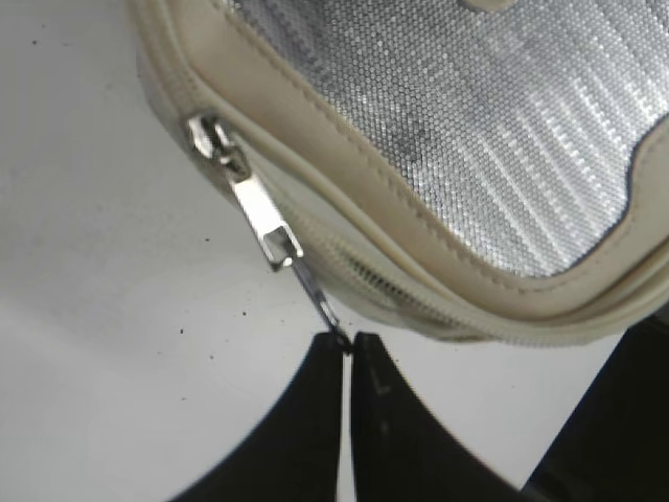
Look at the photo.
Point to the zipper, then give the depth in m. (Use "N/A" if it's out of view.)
(418, 298), 0.107 m
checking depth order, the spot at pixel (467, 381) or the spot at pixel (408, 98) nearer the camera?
the spot at pixel (408, 98)
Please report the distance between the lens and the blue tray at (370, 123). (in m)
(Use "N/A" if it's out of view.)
N/A
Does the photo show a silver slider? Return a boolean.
true
